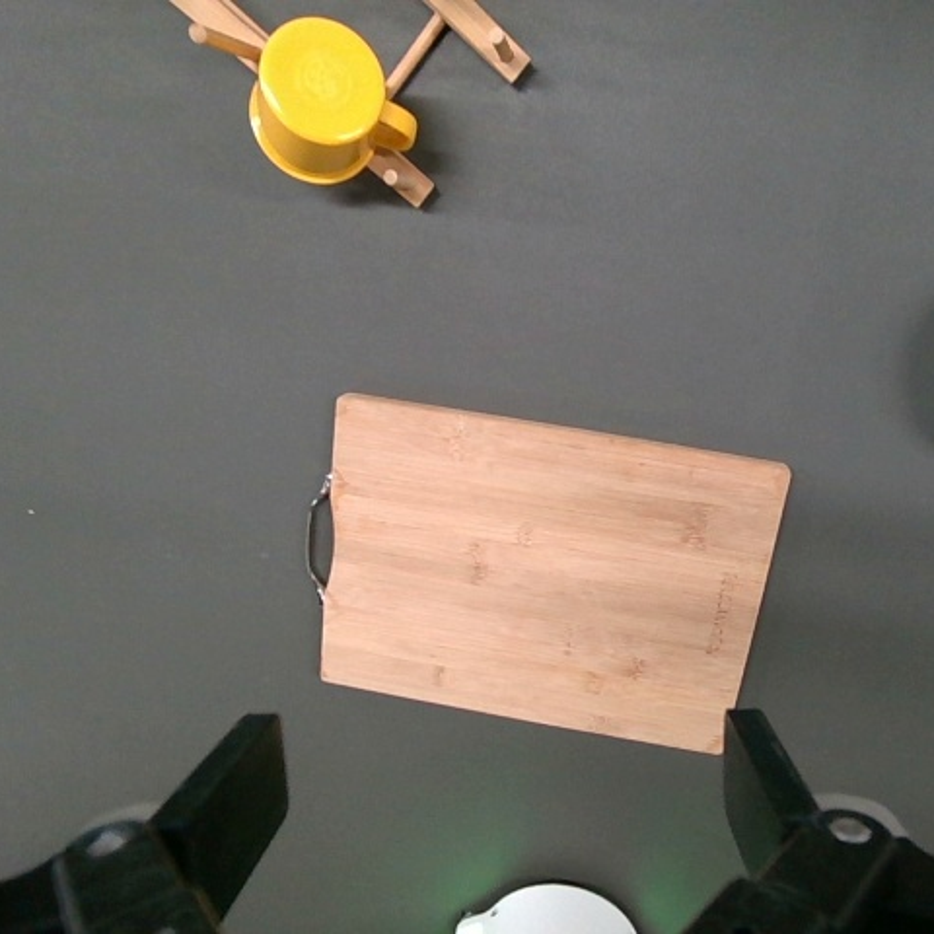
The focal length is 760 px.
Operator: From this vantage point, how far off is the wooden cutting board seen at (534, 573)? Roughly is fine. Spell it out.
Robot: fifty-seven centimetres
